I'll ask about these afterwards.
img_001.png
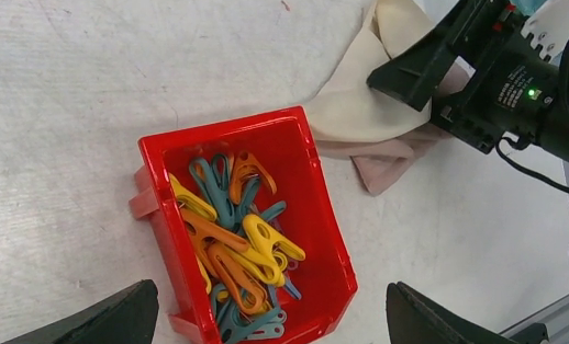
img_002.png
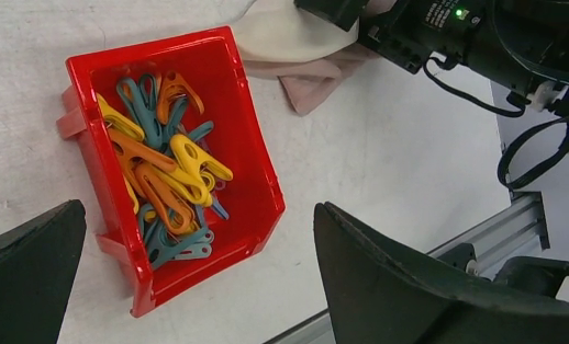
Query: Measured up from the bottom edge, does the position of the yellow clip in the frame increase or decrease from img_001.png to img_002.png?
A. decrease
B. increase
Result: B
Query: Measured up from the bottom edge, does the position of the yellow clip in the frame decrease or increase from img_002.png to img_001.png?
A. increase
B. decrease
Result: B
